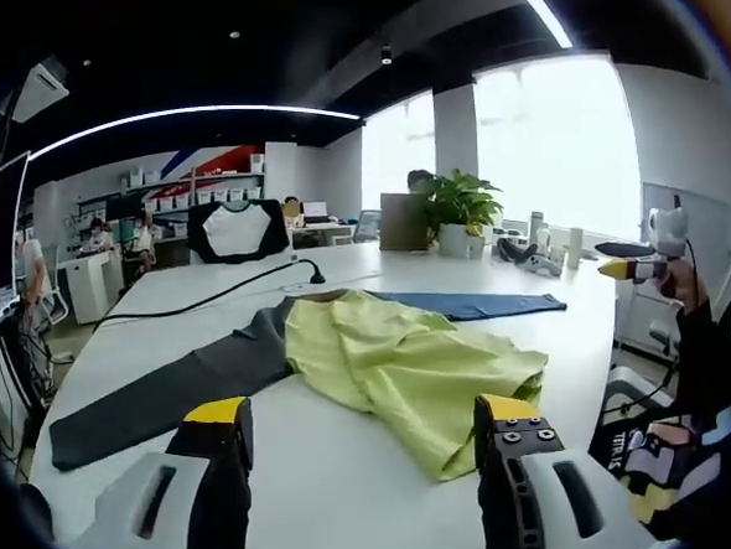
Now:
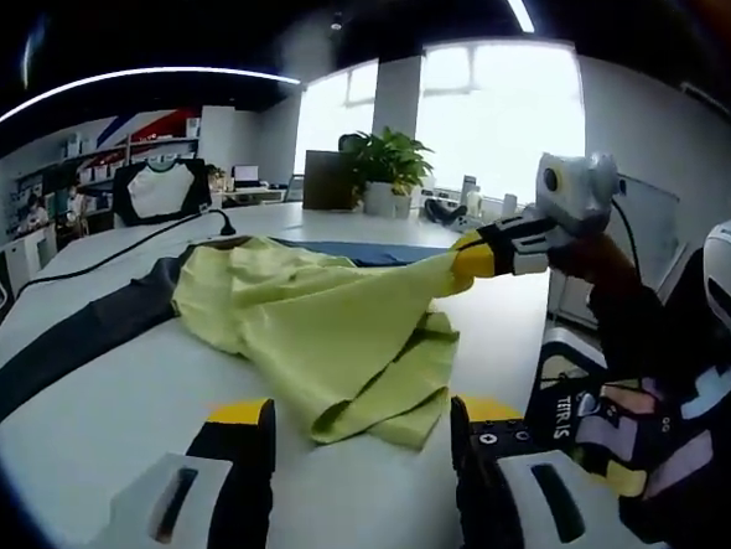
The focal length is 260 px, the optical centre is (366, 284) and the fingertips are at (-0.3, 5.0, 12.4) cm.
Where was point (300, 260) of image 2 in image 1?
[402, 319]
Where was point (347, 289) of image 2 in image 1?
[453, 351]
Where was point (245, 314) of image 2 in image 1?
[366, 374]
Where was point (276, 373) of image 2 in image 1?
[406, 429]
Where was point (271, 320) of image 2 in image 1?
[393, 381]
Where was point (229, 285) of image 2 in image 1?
[340, 343]
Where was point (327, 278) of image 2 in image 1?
[434, 340]
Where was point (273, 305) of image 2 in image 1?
[390, 367]
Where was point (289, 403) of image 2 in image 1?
[419, 452]
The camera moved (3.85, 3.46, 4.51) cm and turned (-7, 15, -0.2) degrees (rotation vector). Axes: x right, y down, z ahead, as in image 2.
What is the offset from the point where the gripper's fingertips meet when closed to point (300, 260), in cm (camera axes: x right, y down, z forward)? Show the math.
In image 1: (402, 319)
Lens distortion: too large to triangulate
Depth by eye: about 32.1 cm
Right of the camera: about -8.4 cm
Down from the camera: about -3.0 cm
From the fingertips = (right, down, depth) - fingertips = (-8.4, -3.0, 32.1) - (-0.3, 5.0, 12.4) = (-8.1, -8.0, 19.7) cm
Between the fingers? no
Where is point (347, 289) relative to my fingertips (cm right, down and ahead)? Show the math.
In image 1: (453, 351)
Lens distortion: too large to triangulate
Depth by eye: about 20.8 cm
Right of the camera = (x - centre x) * depth / focal length = (347 - 366) * 20.8 / 260 = -1.5 cm
Down from the camera = (y - centre y) * depth / focal length = (289 - 284) * 20.8 / 260 = 0.4 cm
From the fingertips = (right, down, depth) - fingertips = (-1.5, 0.4, 20.8) - (-0.3, 5.0, 12.4) = (-1.2, -4.6, 8.4) cm
Between the fingers? no
